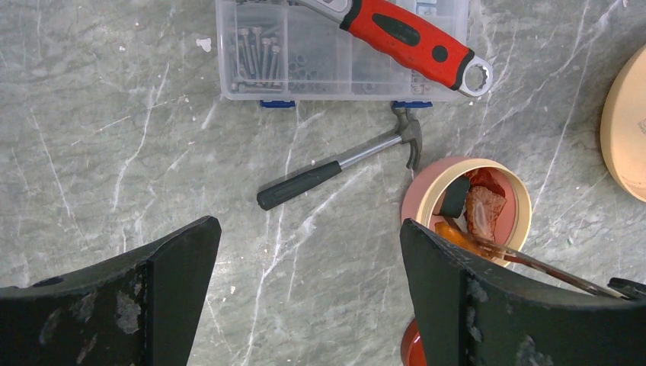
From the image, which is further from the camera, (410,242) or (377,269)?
(377,269)

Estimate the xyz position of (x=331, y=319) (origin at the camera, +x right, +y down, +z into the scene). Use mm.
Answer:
(10, 141, 346)

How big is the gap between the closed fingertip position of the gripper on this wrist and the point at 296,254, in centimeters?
18.3

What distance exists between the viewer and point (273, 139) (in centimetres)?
29.8

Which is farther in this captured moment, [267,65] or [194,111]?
[194,111]

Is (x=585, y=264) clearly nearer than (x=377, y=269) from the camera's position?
No

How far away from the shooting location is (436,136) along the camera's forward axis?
33.3cm

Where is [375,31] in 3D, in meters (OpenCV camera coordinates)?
(0.040, -0.113, 0.241)

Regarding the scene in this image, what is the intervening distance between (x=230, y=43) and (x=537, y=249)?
0.399 meters

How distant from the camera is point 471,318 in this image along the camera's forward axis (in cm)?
7.9

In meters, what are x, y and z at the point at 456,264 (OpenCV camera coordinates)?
(0.037, 0.022, 0.091)

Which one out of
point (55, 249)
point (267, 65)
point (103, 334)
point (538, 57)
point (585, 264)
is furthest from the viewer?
point (585, 264)

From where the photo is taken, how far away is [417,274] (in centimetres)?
12.3

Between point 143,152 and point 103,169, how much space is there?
1.36 inches

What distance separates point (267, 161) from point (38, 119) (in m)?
0.182

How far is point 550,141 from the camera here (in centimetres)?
36.3

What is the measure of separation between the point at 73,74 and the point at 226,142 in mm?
127

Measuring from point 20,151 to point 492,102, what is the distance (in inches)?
16.82

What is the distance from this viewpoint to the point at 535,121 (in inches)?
13.96

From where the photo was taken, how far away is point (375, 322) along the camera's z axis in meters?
0.358

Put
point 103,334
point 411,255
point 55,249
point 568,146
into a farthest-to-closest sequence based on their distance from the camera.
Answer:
1. point 568,146
2. point 55,249
3. point 411,255
4. point 103,334

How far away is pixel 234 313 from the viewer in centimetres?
32.1

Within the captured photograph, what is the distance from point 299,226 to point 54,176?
0.210m

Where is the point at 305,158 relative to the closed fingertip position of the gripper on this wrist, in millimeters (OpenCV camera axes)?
(-9, -42, 159)

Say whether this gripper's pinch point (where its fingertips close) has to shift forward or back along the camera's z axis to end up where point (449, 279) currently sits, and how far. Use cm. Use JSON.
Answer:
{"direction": "back", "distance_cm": 5.7}

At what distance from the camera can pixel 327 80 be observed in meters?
0.258

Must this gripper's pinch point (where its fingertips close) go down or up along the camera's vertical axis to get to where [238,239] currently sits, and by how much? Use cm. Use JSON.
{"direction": "down", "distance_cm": 3.3}
